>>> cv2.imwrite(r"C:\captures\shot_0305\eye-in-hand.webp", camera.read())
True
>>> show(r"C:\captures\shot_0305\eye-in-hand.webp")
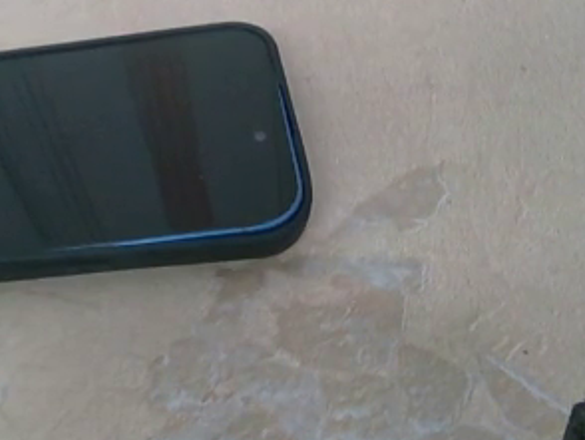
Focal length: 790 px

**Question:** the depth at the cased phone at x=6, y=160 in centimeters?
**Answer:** 19.3

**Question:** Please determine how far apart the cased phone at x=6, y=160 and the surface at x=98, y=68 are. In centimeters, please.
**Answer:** 3.8

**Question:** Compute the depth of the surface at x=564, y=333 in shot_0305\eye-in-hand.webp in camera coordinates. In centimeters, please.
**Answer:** 18.3

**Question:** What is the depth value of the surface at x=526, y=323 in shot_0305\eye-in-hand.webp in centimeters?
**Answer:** 18.5

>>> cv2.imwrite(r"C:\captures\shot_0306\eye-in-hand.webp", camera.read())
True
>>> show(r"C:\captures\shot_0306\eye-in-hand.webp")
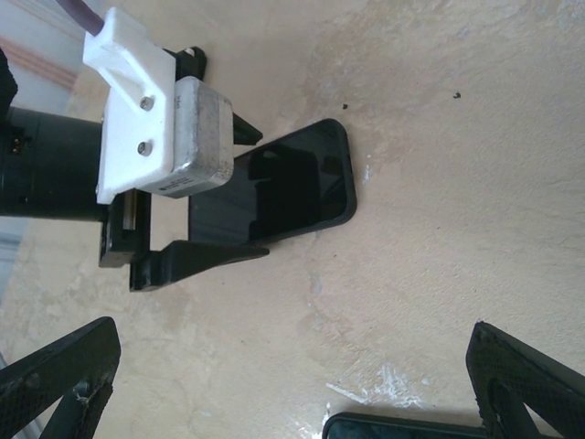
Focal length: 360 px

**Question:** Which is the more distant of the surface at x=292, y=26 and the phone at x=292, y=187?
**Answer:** surface at x=292, y=26

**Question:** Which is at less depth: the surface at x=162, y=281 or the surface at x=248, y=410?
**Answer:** surface at x=162, y=281

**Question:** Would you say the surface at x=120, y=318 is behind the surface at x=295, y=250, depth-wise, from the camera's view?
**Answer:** yep

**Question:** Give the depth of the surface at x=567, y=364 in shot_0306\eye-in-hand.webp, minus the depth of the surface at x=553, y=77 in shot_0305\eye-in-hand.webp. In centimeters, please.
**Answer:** -7.9

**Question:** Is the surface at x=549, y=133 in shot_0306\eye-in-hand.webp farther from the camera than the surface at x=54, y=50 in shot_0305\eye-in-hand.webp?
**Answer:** nope

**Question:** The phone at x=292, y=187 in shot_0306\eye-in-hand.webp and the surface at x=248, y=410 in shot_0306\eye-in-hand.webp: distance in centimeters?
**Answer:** 15.4

